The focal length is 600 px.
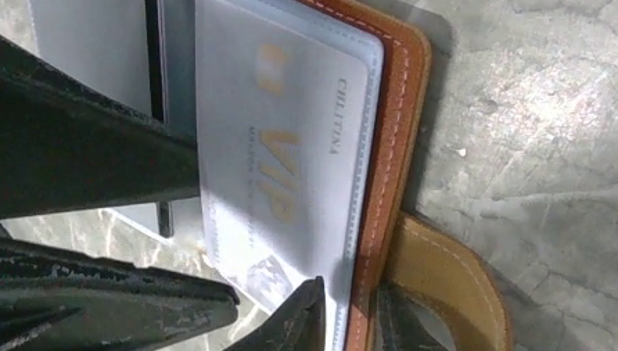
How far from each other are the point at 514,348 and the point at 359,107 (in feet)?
0.20

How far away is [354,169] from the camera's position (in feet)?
0.43

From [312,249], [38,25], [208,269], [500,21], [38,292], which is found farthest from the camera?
[208,269]

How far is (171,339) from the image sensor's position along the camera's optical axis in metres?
0.15

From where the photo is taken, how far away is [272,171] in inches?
5.95

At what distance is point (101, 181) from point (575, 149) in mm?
127

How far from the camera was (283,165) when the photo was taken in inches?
5.81

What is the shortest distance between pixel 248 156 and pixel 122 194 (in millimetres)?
45

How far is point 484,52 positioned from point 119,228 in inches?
8.05

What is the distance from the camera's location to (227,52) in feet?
0.48

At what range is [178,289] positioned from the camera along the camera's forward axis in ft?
0.45

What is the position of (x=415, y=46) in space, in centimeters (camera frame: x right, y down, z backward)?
(2.0, -2.4, -11.5)

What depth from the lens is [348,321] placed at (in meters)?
0.15

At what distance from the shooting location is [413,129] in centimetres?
12.2

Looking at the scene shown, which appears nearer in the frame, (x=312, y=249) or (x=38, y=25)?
(x=312, y=249)

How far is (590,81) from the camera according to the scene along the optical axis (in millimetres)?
95

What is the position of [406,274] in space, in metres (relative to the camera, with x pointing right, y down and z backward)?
(0.023, 0.023, -0.138)

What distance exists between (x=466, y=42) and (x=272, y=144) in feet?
0.18

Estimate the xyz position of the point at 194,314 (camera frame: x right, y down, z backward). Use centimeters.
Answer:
(-2.7, 3.3, -14.3)

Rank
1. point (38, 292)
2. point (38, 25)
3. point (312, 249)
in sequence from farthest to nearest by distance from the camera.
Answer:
point (38, 25)
point (312, 249)
point (38, 292)

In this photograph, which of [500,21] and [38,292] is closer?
[500,21]

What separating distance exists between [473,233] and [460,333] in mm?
24

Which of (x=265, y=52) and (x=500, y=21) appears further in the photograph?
(x=265, y=52)
